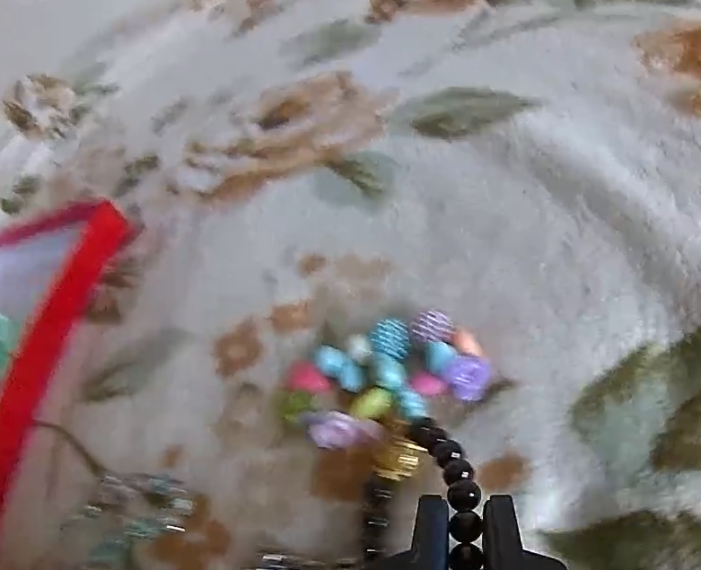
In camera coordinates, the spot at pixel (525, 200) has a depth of 19 cm.
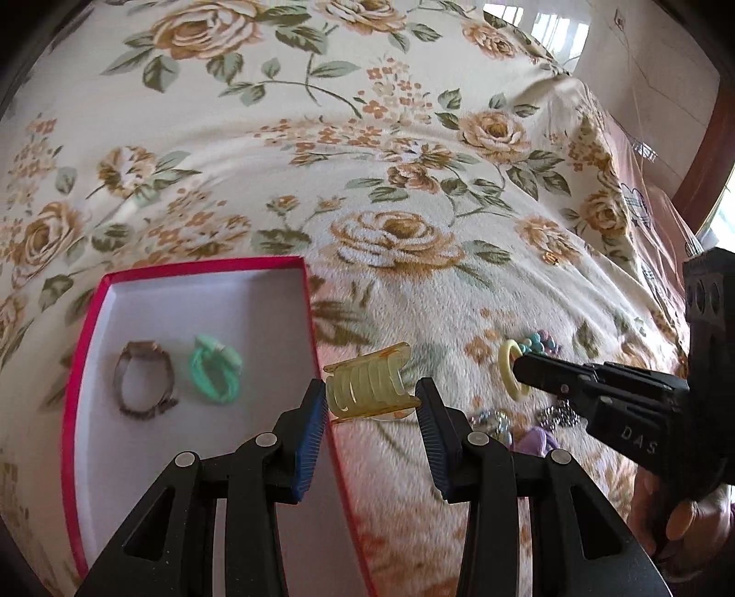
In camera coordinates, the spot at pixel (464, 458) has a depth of 7 cm.
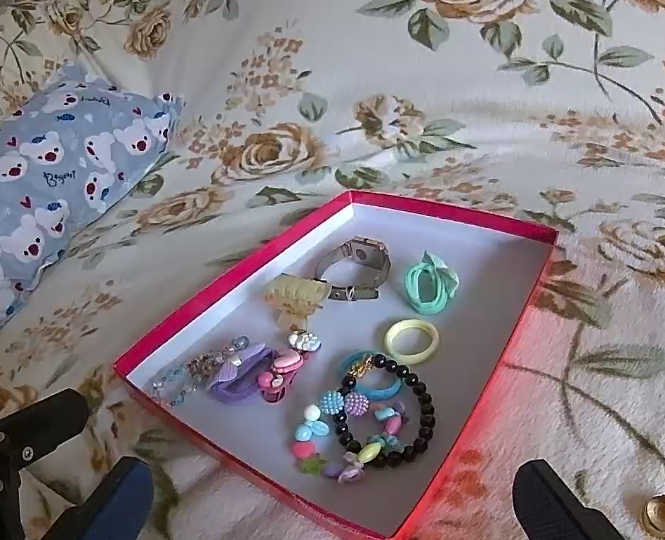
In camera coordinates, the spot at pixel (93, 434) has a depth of 26 cm.
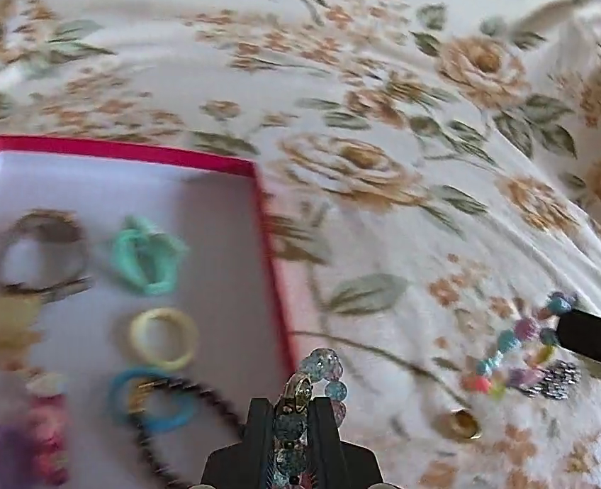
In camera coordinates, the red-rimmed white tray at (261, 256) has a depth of 29 cm.
